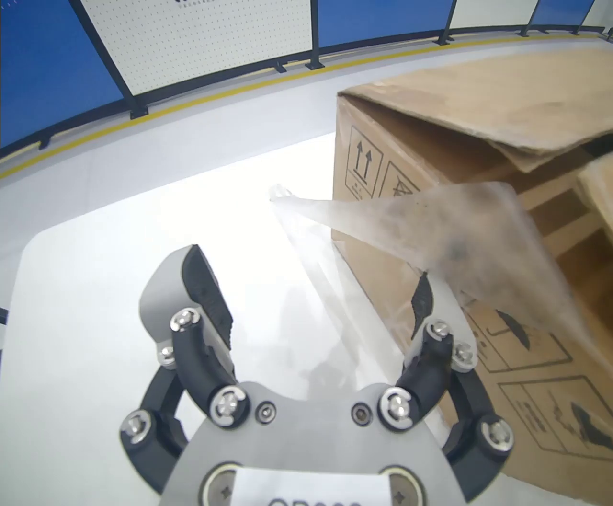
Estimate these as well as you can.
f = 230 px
The camera is separated from the point at (357, 142) by 0.14 meters.
From the lens, the point at (252, 53) is about 1.66 meters away.
Checking the point at (151, 12) against the point at (335, 35), the farther from the camera turns out to be the point at (335, 35).
Of the point at (221, 131) and the point at (130, 243), the more remote from the camera is the point at (221, 131).
The estimated depth of the point at (161, 166) from the camera is 1.34 meters.
The estimated distance from the point at (161, 166) to the point at (130, 243) is 1.35 meters.
